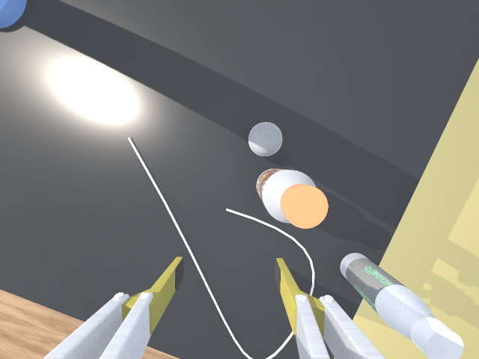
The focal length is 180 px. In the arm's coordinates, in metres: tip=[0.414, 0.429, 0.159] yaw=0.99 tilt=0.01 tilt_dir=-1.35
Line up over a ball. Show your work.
Ball: pixel (265, 139)
Spot straight below the gripper: (235, 225)
Error right in the picture ≈ 0.037 m
Error up in the picture ≈ 0.118 m
Picture right, in the arm's axes = (cos(yaw), sin(yaw)) = (cos(0.99), sin(0.99)) = (0.549, 0.836)
Picture up, in the arm's axes = (-sin(yaw), cos(yaw)) = (-0.836, 0.549)
Move = error right × picture right + error up × picture up = 0.037 × (0.549, 0.836) + 0.118 × (-0.836, 0.549) = (-0.078, 0.096) m
Target = tip + move = (0.414, 0.429) + (-0.078, 0.096) = (0.336, 0.525) m
Length of the move = √((-0.078)² + 0.096²) = 0.124 m
Lined up to begin with (within 0.02 m)? 0.124 ≥ 0.02, so no
